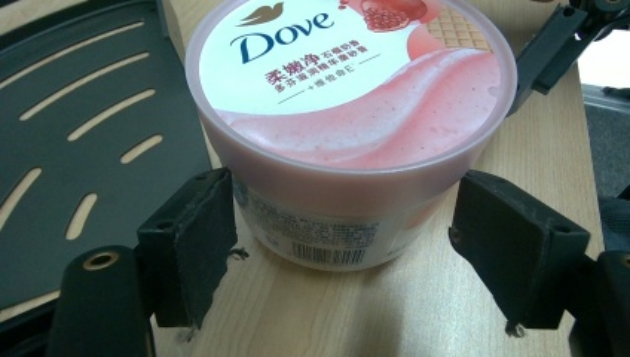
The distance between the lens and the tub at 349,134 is 70 mm.
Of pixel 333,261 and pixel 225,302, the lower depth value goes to pixel 333,261.
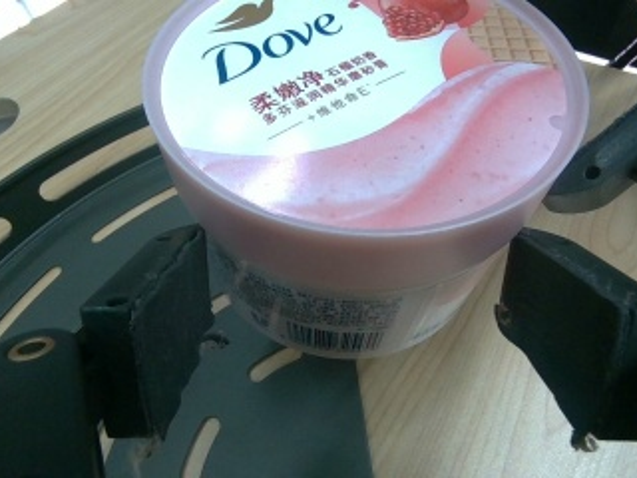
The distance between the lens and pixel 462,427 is 171 mm.
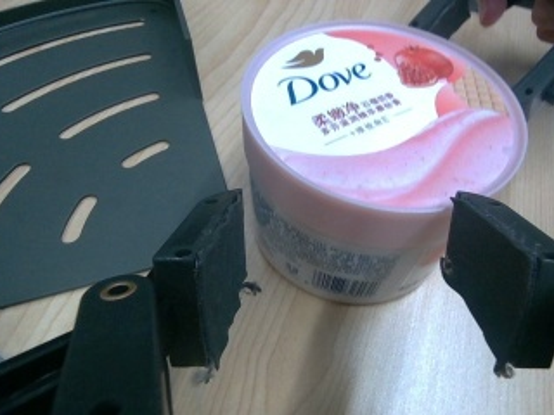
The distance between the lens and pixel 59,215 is 178 mm.
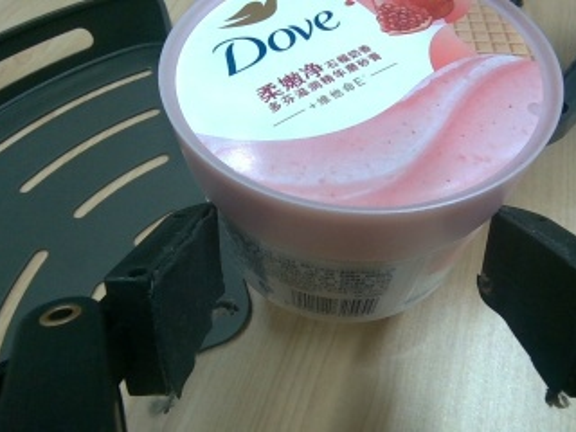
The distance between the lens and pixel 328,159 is 70 mm.
